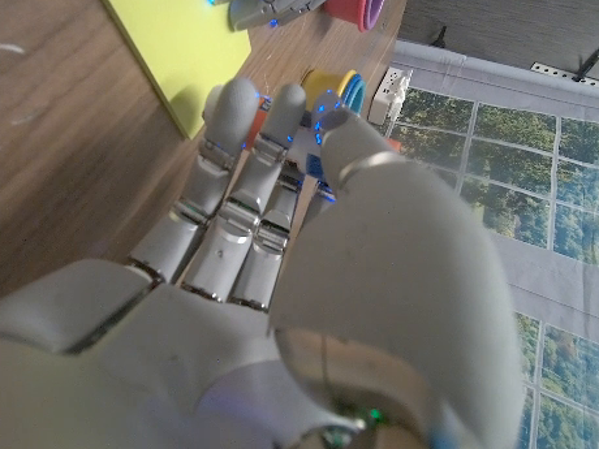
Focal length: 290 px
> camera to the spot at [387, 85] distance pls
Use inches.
That's 33.1 in.
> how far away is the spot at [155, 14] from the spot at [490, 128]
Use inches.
Roughly 36.2 in.
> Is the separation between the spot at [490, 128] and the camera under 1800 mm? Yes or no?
yes
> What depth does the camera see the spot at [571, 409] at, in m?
It's roughly 0.521 m from the lens.
